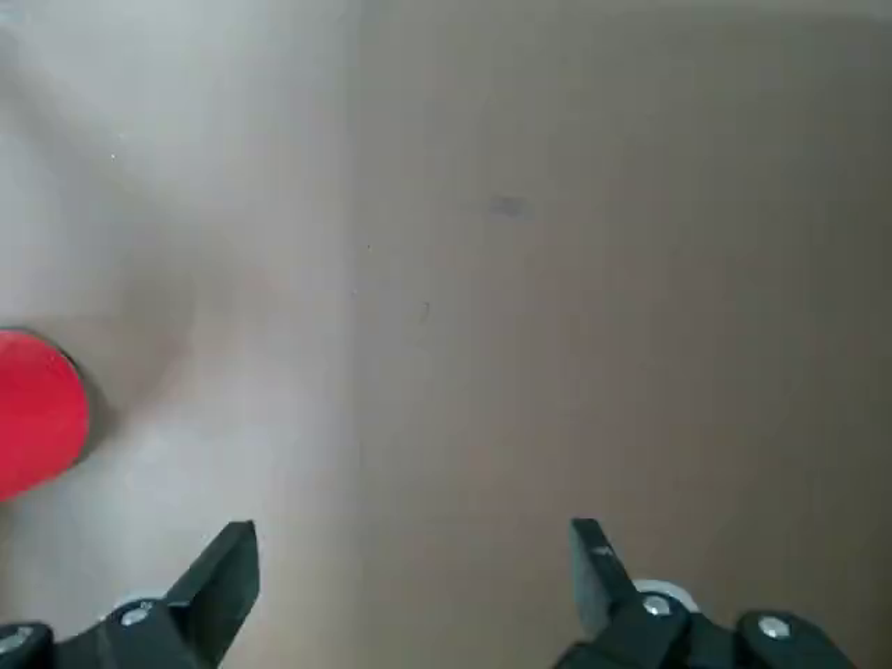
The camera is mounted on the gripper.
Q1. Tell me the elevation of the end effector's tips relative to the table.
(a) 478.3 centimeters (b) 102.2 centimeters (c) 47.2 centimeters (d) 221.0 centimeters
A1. (c)

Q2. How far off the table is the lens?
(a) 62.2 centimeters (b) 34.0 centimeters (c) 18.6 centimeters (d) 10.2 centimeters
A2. (a)

